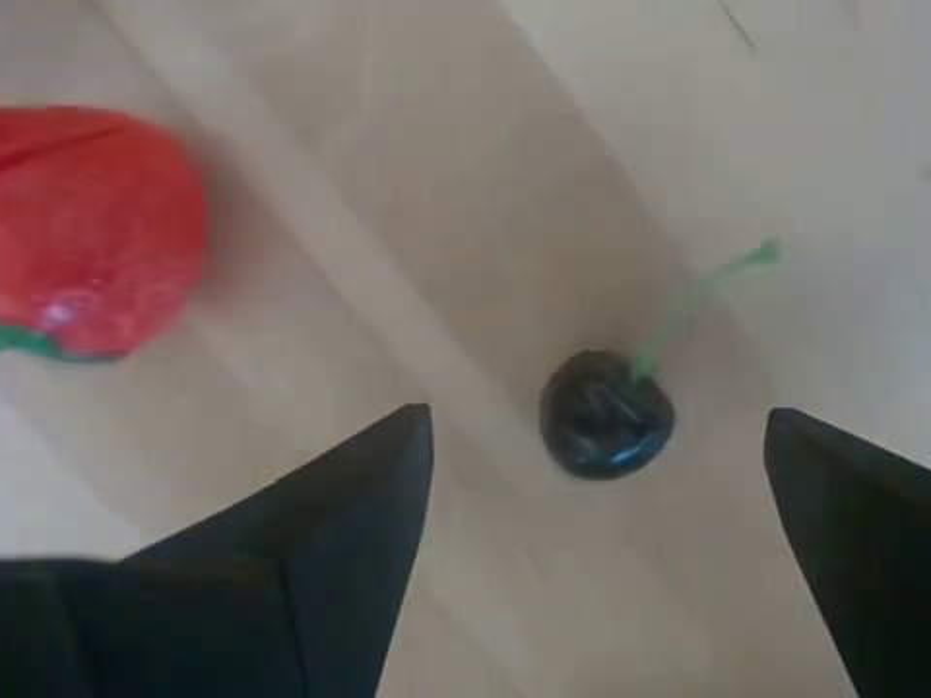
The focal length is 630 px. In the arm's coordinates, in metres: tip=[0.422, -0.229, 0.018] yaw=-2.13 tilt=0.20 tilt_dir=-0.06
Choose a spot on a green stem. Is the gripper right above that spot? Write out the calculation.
Green stem: at (681, 315)
Going straight down, the gripper lands at: (600, 445)
Gap right in the picture ≈ 0.015 m
Gap up in the picture ≈ 0.022 m
Picture right, in the arm's axes = (cos(yaw), sin(yaw)) = (cos(-2.13), sin(-2.13)) = (-0.531, -0.848)
Picture up, in the arm's axes = (-sin(yaw), cos(yaw)) = (0.848, -0.531)
Move = gap right * picture right + gap up * picture up = 0.015 * (-0.531, -0.848) + 0.022 * (0.848, -0.531) = (0.011, -0.024) m
New position = tip + move = (0.422, -0.229) + (0.011, -0.024) = (0.433, -0.253) m
Length of the move = sqrt(0.011^2 + (-0.024)^2) = 0.026 m
Lined up (within 0.02 m)? 0.026 >= 0.02, so no
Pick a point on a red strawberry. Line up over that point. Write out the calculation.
Red strawberry: at (57, 229)
Going straight down, the gripper lands at: (600, 445)
Gap right in the picture ≈ -0.083 m
Gap up in the picture ≈ 0.039 m
Picture right, in the arm's axes = (cos(yaw), sin(yaw)) = (cos(-2.13), sin(-2.13)) = (-0.531, -0.848)
Picture up, in the arm's axes = (-sin(yaw), cos(yaw)) = (0.848, -0.531)
Move = gap right * picture right + gap up * picture up = -0.083 * (-0.531, -0.848) + 0.039 * (0.848, -0.531) = (0.077, 0.050) m
New position = tip + move = (0.422, -0.229) + (0.077, 0.050) = (0.499, -0.179) m
Length of the move = sqrt(0.077^2 + 0.050^2) = 0.092 m
Lined up before the move (within 0.02 m)? 0.092 >= 0.02, so no
